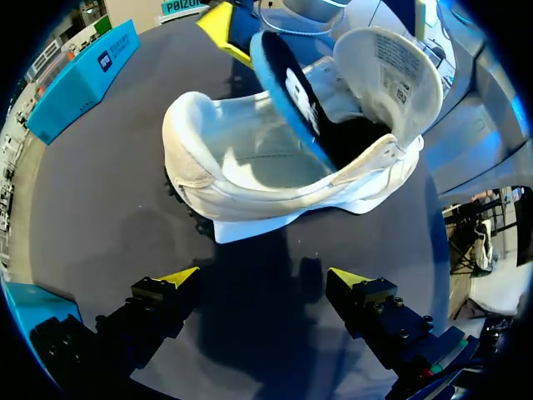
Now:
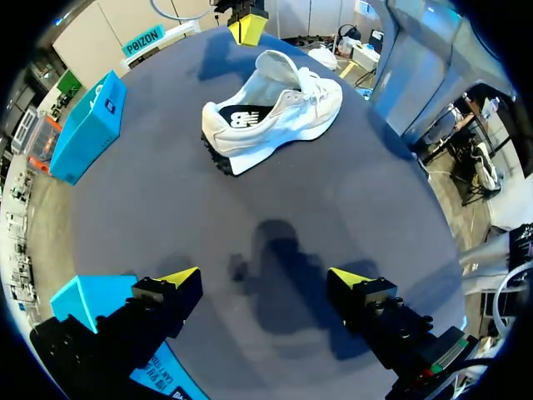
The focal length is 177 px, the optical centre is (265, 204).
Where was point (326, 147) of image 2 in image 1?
[372, 232]
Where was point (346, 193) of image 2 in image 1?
hidden
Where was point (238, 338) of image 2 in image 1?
out of view
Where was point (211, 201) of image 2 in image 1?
[172, 269]
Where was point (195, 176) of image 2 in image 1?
[157, 213]
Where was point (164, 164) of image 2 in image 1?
[124, 171]
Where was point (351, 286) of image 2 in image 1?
on the gripper
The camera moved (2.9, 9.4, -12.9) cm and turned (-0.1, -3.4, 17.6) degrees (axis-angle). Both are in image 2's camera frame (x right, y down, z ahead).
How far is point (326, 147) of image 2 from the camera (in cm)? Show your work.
In image 1: (372, 232)
Lens distortion: too large to triangulate
Depth ≈ 29.9 cm
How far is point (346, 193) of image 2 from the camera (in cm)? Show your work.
In image 1: hidden, so can't triangulate
Depth ≈ 27.4 cm
